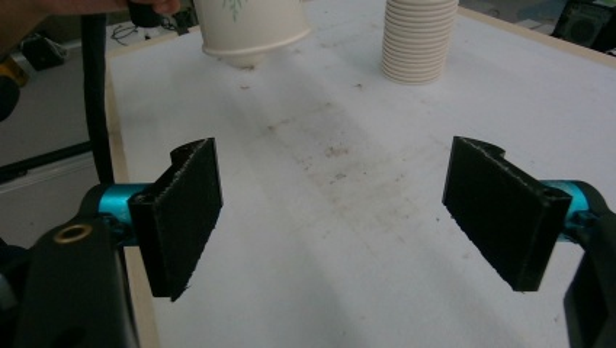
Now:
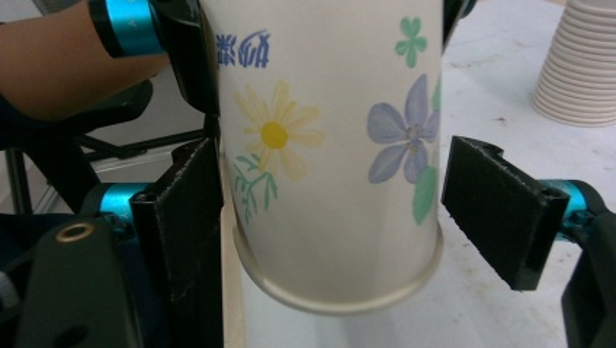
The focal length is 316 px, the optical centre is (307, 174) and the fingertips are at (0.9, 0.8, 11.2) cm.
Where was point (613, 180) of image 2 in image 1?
[432, 120]
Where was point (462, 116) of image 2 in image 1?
[329, 86]
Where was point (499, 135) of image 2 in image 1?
[358, 98]
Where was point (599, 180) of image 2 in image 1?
[424, 121]
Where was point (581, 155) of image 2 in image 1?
[413, 106]
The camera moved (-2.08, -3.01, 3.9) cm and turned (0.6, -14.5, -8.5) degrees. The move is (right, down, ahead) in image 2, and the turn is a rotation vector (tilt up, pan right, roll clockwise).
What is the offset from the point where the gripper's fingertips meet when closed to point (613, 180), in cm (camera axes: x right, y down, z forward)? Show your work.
Match in image 1: (432, 120)
Lens distortion: small
Without the rotation = (432, 120) rotated by (-0.6, 14.5, 8.5) degrees = (545, 144)
Shift in x = 545 - 613 = -68 px
Pixels from centre = 545 - 307 = 238 px
Depth = (focal length * move right - pixels from centre * move ahead) / shift = (316 * (-2.08) - 238 * 3.9) / (-68) = (-657.28 - 928.2) / (-68) = -1585.48 / (-68) = 23.3 cm
Right of the camera ≈ 22.8 cm
Down from the camera ≈ 0.4 cm
From the fingertips = (right, down, depth) - fingertips = (22.8, 0.4, 23.3) - (0.9, 0.8, 11.2) = (21.9, -0.4, 12.1) cm
Between the fingers? no
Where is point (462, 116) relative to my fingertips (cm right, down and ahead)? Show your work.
Match in image 1: (329, 86)
Lens distortion: small
Without the rotation = (329, 86) rotated by (-0.6, 14.5, 8.5) degrees = (426, 95)
Shift in x = 426 - 462 = -36 px
Pixels from centre = 426 - 307 = 119 px
Depth = (focal length * move right - pixels from centre * move ahead) / shift = (316 * (-2.08) - 119 * 3.9) / (-36) = (-657.28 - 464.1) / (-36) = -1121.38 / (-36) = 31.1 cm
Right of the camera = (x - centre x) * depth / focal length = (462 - 307) * 31.1 / 316 = 15.3 cm
Down from the camera = (y - centre y) * depth / focal length = (116 - 174) * 31.1 / 316 = -5.7 cm
From the fingertips = (right, down, depth) - fingertips = (15.3, -5.7, 31.1) - (0.9, 0.8, 11.2) = (14.4, -6.5, 19.9) cm
Between the fingers? no
